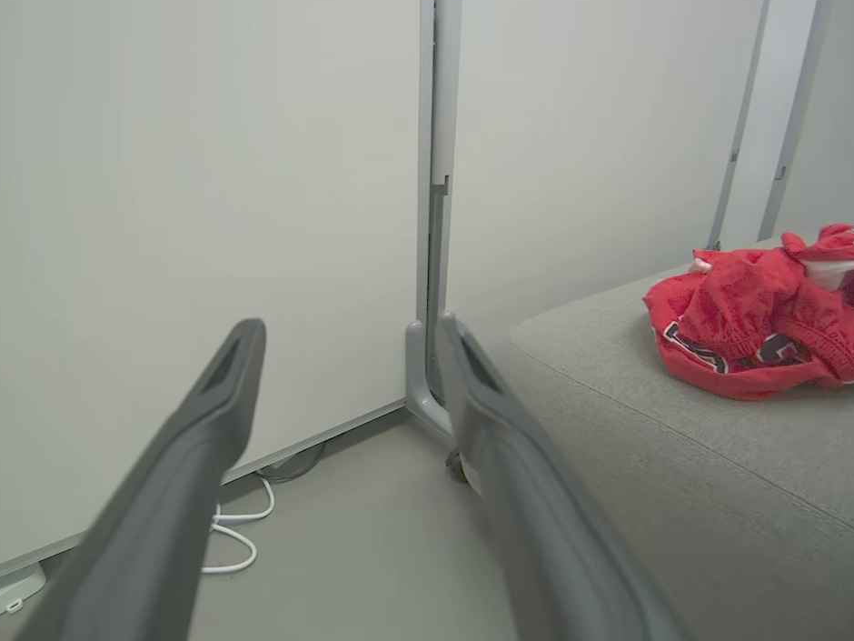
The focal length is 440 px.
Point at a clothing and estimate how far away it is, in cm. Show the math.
Location: (763, 332)
Endpoints: (790, 234), (805, 382)
Span in pixels = sqrt((805 - 790)^2 + (382 - 234)^2) = 149 px
True span: about 13.1 cm
Distance = focal length * true span / span in pixels = 440 * 13.1 / 149 = 38.7 cm
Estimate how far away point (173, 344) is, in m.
0.614
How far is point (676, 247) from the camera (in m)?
1.256
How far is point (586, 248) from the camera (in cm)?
104.6
